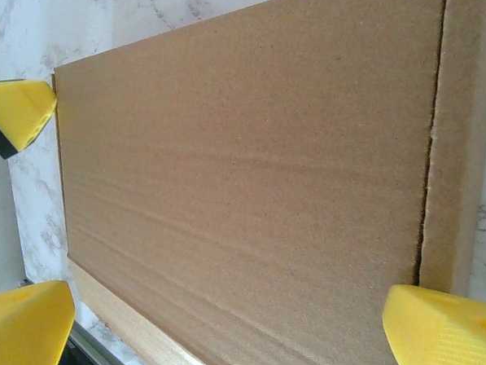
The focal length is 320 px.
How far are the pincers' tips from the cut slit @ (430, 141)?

Around 7.0 centimeters, I'd say.

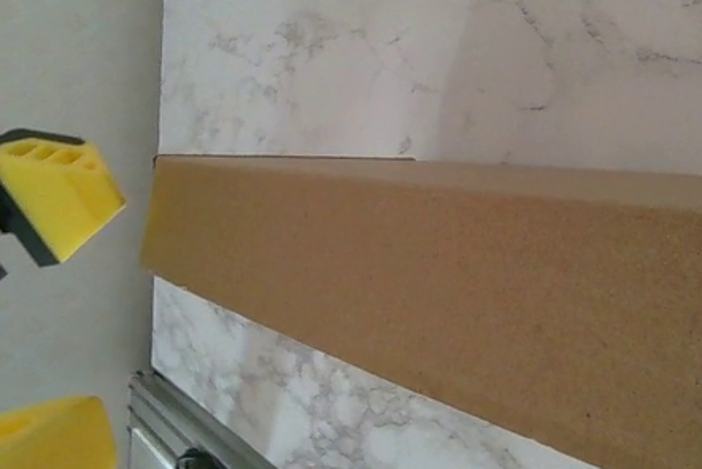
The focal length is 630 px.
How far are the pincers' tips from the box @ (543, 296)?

Around 4.1 centimeters, I'd say.

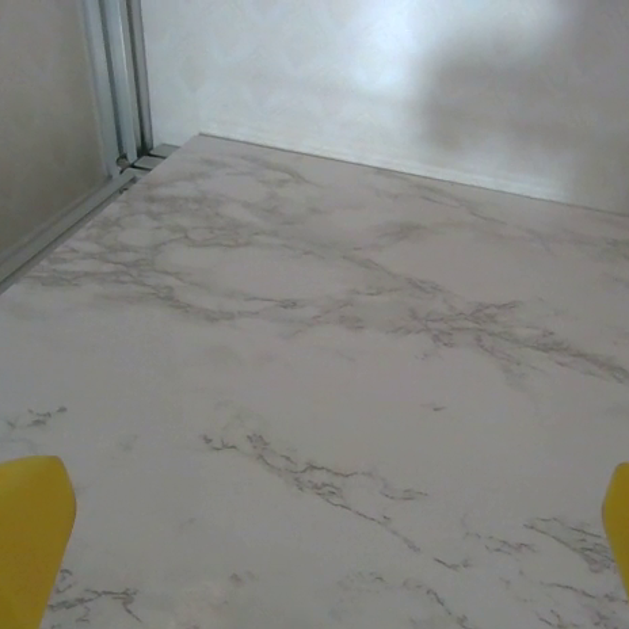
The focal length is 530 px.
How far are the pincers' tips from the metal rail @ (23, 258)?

Around 32.8 centimeters, I'd say.

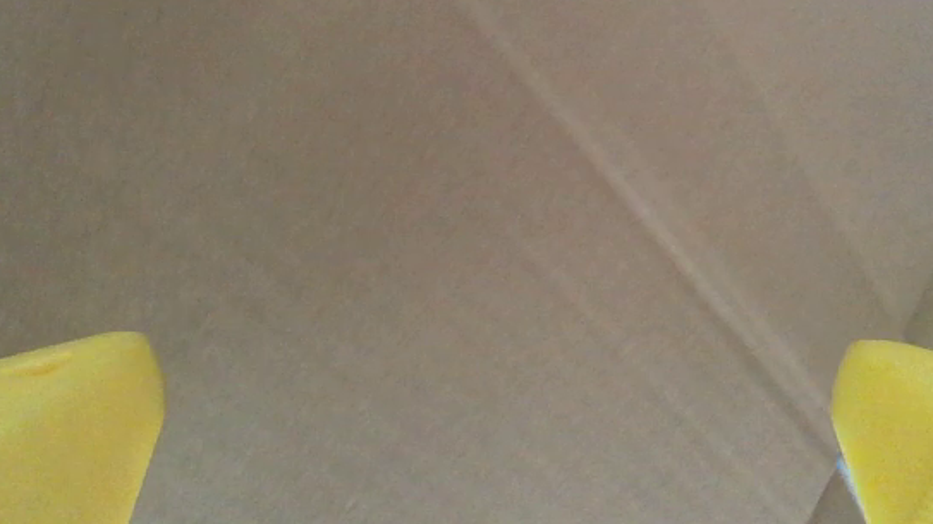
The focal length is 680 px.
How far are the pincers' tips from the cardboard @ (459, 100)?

Around 5.8 centimeters, I'd say.

